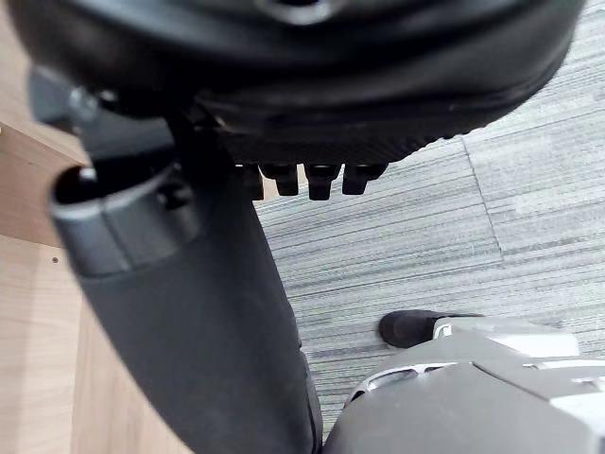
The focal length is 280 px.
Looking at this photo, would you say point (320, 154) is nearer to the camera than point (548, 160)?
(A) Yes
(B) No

(A)

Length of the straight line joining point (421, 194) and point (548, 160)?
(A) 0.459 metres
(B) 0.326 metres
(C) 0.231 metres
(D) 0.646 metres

(C)

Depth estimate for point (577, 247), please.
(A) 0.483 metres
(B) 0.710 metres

(A)

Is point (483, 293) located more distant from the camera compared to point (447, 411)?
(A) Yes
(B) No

(A)

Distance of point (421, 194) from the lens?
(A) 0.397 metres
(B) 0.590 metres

(B)

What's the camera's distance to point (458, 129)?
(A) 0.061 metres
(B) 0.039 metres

(A)

